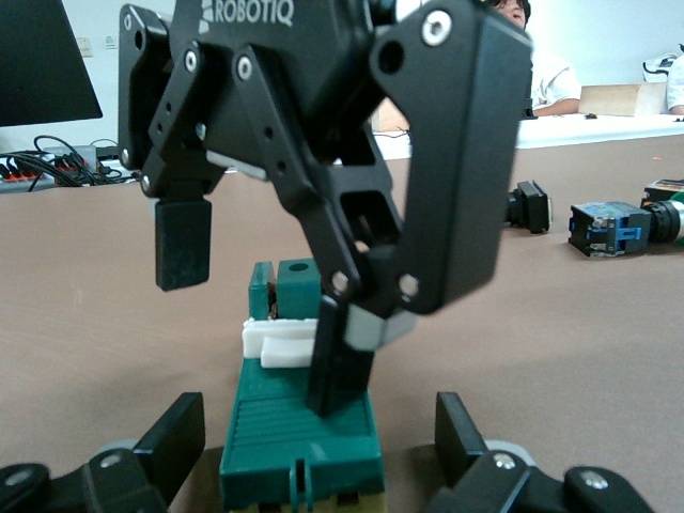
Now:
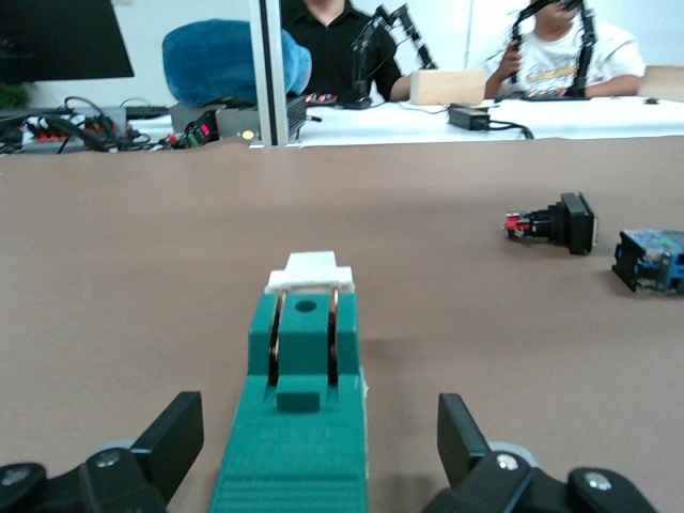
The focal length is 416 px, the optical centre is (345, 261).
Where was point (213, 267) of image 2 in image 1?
hidden
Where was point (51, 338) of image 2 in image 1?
[47, 338]
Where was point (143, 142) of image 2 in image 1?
[116, 177]
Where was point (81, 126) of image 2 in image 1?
[52, 164]
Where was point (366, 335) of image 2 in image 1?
hidden
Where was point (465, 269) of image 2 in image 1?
hidden
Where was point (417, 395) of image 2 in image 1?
[405, 349]
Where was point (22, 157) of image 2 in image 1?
out of view
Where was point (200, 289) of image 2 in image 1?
[190, 287]
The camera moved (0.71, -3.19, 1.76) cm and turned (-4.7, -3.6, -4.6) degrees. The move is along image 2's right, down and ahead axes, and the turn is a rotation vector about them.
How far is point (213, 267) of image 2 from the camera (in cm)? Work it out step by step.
Match in image 1: hidden, so can't triangulate
Depth by eye ≈ 30.2 cm
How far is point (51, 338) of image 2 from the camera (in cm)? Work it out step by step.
Match in image 1: (47, 338)
Lens distortion: small
Corrected for the turn = (47, 338) rotated by (4.7, 3.6, 4.6) degrees = (84, 279)
Parallax in y = 279 - 338 = -59 px
Pixels from centre = 279 - 261 = 18 px
Depth = (focal length × move down - pixels from centre × move ahead) / parallax = (416 × (-3.19) - 18 × 1.76) / (-59) = (-1327.04 - 31.68) / (-59) = -1358.72 / (-59) = 23.0 cm
